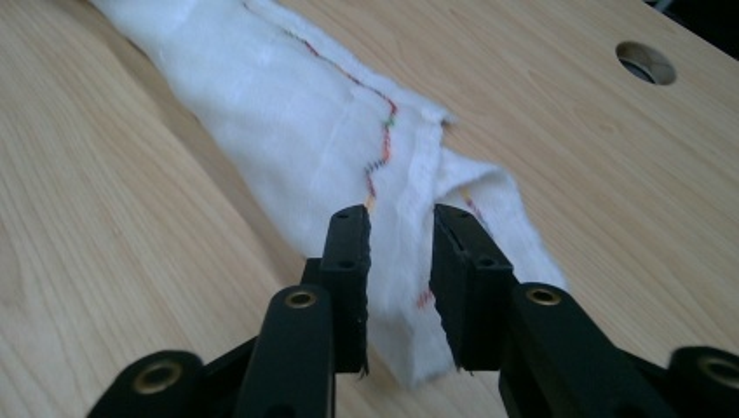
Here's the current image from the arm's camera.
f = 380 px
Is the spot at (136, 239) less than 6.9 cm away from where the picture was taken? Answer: No
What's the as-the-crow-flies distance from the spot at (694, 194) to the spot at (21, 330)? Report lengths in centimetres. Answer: ~34.0 cm
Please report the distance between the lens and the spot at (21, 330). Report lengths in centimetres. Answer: Depth: 13.4 cm.
